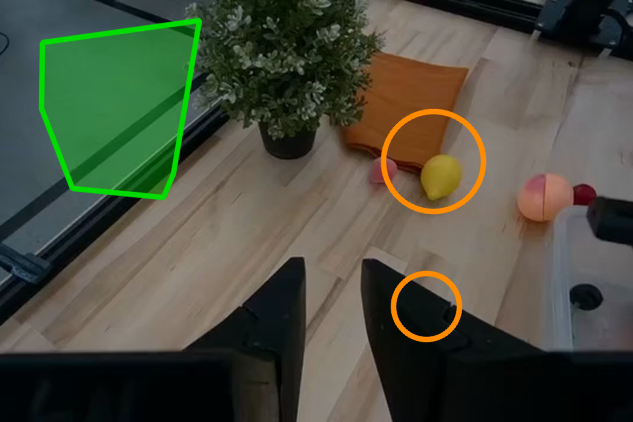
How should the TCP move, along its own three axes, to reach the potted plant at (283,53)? Left 2.6 cm, then up 7.5 cm, then forward 25.4 cm
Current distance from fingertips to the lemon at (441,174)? 34.5 cm
